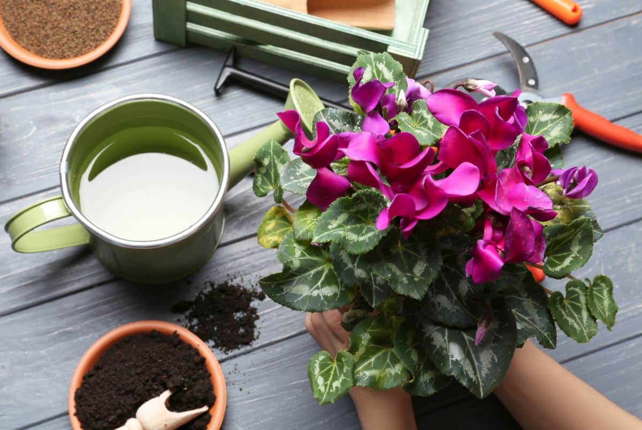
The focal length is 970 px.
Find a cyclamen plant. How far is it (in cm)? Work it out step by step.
Location: (430, 233)
Edges: (256, 163), (616, 305)
Apparent size = √((616 - 256)² + (305 - 163)²) = 387 px
Physical size ≈ 24.1 cm
Distance = focal length × physical size / apparent size = 970 × 24.1 / 387 = 60.4 cm
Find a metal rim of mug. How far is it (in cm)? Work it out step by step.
Location: (156, 242)
Edges: (61, 185), (229, 167)
Apparent size = √((229 - 61)² + (185 - 167)²) = 169 px
Physical size ≈ 12.9 cm
Distance = focal length × physical size / apparent size = 970 × 12.9 / 169 = 74.0 cm
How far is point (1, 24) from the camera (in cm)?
86.8
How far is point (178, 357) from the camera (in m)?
0.812
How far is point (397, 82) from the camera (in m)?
0.625
